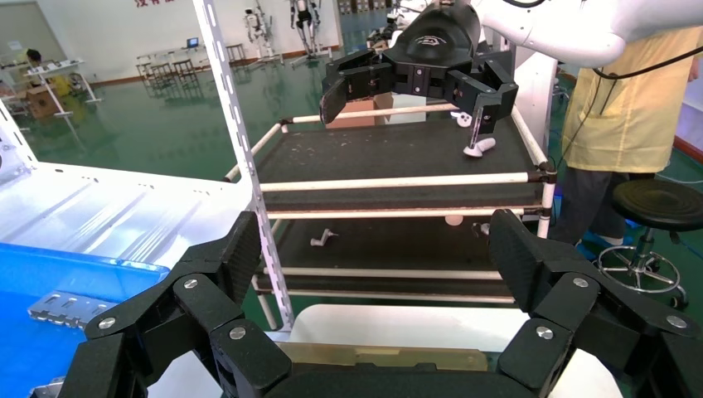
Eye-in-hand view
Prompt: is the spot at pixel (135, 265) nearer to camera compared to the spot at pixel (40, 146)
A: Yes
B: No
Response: A: Yes

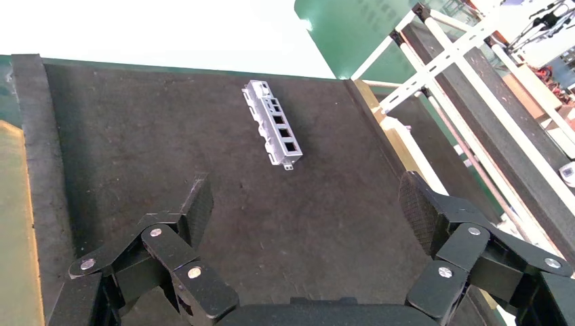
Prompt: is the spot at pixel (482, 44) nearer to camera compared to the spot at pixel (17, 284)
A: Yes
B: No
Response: B: No

